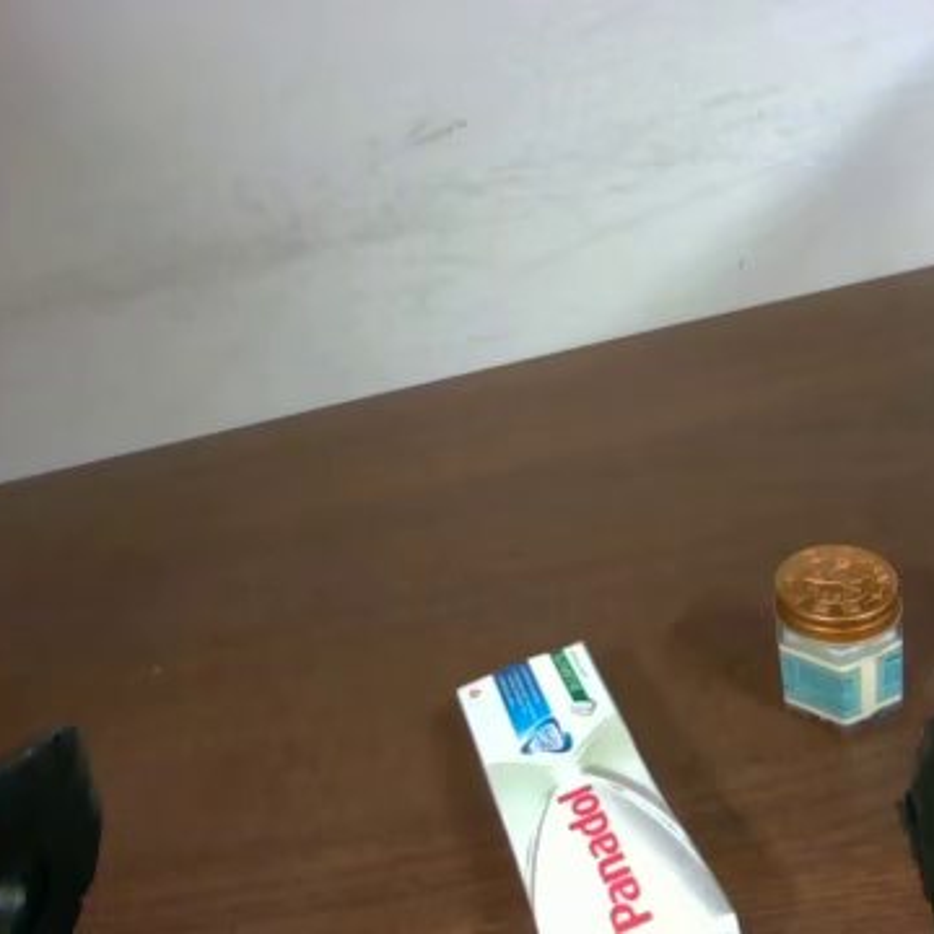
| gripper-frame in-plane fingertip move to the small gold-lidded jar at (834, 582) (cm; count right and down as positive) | 10.7, 8.3 |
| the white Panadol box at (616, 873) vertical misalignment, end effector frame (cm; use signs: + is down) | 13.1 |
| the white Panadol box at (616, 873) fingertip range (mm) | 162 |
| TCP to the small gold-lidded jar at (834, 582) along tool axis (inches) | 6.4 |
